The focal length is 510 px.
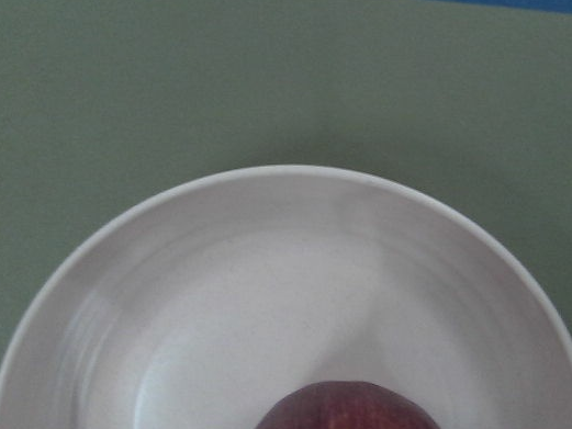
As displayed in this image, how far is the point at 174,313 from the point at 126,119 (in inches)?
3.06

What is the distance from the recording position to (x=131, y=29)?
200 millimetres

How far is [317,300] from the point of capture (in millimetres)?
186

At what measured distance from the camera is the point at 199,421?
19.0 cm

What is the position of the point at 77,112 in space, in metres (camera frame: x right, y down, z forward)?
(-0.081, -0.040, 0.203)

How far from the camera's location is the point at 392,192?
0.562ft

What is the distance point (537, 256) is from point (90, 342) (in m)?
0.168

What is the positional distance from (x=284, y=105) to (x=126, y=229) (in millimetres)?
74

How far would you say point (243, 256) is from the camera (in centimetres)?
18.7

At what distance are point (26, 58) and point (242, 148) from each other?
0.091m

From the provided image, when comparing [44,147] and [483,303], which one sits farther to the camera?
[44,147]

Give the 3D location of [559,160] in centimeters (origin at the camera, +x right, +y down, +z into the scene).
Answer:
(10.3, -2.0, 18.7)

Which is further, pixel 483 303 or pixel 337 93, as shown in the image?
pixel 337 93

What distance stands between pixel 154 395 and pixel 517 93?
177mm

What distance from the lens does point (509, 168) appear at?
0.189 metres

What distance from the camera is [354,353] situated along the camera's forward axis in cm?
18.6

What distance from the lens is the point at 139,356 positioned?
0.191 m

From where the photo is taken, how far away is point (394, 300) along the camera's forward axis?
0.605ft

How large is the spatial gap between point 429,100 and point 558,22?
0.183 feet

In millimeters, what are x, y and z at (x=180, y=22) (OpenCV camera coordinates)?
(-40, -73, 198)
